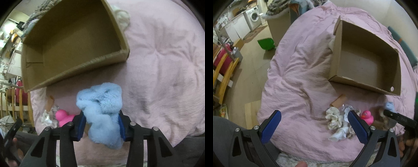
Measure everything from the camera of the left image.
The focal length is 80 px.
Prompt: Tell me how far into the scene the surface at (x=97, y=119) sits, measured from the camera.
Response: around 8.7 centimetres

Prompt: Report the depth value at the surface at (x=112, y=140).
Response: around 7.7 centimetres

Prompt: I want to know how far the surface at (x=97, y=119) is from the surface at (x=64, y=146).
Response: around 4.9 centimetres

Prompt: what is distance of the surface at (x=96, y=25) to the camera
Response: around 15.4 centimetres

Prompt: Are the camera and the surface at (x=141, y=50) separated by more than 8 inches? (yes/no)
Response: no

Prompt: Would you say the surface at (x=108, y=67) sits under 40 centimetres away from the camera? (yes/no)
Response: yes

